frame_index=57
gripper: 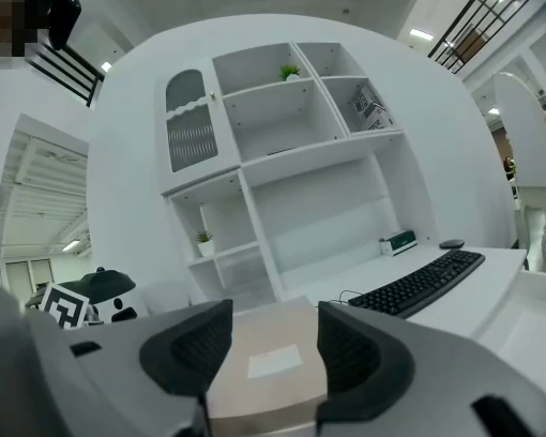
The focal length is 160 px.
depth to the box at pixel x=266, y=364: 21 centimeters
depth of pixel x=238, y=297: 71 centimeters
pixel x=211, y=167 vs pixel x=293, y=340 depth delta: 24 centimeters
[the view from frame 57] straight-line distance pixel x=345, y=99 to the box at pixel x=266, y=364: 108 centimeters
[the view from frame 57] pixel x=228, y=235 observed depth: 80 centimeters
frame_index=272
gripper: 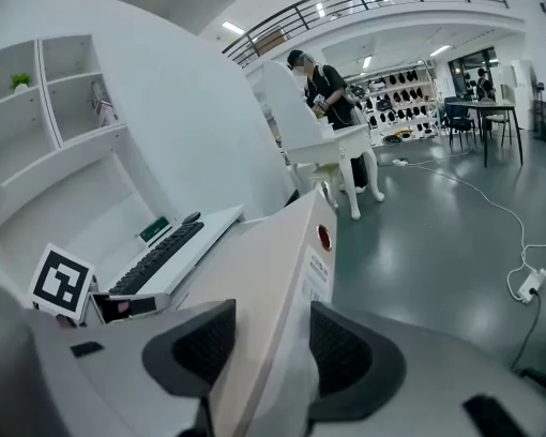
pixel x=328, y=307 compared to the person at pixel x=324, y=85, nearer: pixel x=328, y=307
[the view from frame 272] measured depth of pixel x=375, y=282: 85 centimeters
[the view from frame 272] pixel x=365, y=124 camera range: 117 centimeters
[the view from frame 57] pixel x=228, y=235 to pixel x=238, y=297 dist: 31 centimeters
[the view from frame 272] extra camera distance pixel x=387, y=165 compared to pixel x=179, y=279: 181 centimeters
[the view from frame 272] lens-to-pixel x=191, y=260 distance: 33 centimeters
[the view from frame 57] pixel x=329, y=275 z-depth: 71 centimeters
